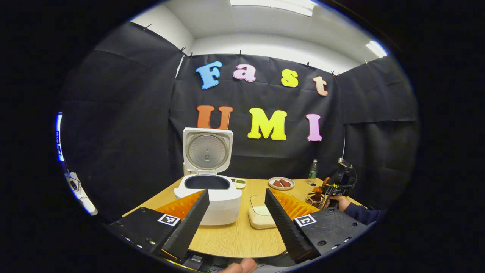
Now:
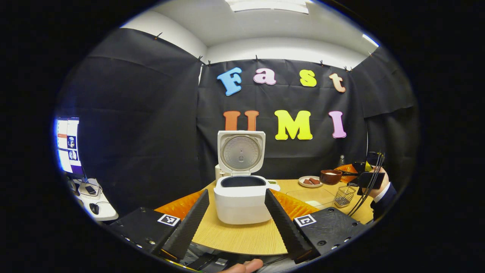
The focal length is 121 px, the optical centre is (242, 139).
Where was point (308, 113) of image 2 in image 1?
[284, 113]
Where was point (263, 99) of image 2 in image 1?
[240, 96]
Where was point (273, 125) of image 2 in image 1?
[247, 123]
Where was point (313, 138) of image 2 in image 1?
[287, 139]
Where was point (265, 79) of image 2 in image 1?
[245, 75]
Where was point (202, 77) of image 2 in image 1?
[181, 69]
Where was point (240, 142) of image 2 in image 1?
[206, 141]
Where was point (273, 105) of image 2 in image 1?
[249, 103]
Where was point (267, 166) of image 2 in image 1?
[236, 164]
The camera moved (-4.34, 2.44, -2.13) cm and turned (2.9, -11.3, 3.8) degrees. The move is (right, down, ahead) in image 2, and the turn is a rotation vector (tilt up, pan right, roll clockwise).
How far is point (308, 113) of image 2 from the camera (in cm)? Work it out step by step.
Same point in image 1: (284, 113)
Lens distortion: too large to triangulate
Depth ≈ 97.4 cm
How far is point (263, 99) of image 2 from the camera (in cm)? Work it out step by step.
Same point in image 1: (240, 96)
Lens distortion: too large to triangulate
Depth ≈ 104.1 cm
